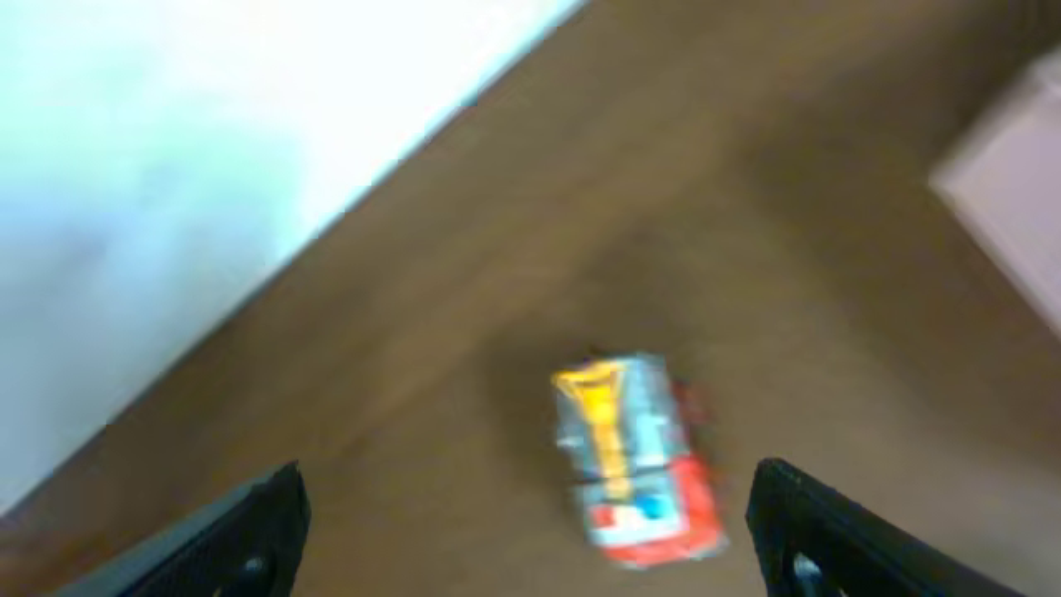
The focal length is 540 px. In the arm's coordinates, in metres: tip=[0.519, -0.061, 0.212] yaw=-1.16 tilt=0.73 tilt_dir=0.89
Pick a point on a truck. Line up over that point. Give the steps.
Truck: pixel (639, 456)
Going straight down, the gripper lands at: (665, 433)
Error right in the picture ≈ -0.011 m
Error up in the picture ≈ -0.010 m
Picture right, in the arm's axes = (cos(yaw), sin(yaw)) = (cos(-1.16), sin(-1.16)) = (0.399, -0.917)
Picture up, in the arm's axes = (-sin(yaw), cos(yaw)) = (0.917, 0.399)
Move = error right × picture right + error up × picture up = -0.011 × (0.399, -0.917) + (-0.010) × (0.917, 0.399) = (-0.014, 0.006) m
New position = tip + move = (0.519, -0.061) + (-0.014, 0.006) = (0.505, -0.055) m
Length of the move = √((-0.014)² + 0.006²) = 0.015 m
Lined up to begin with (within 0.02 m)? 0.015 < 0.02, so yes
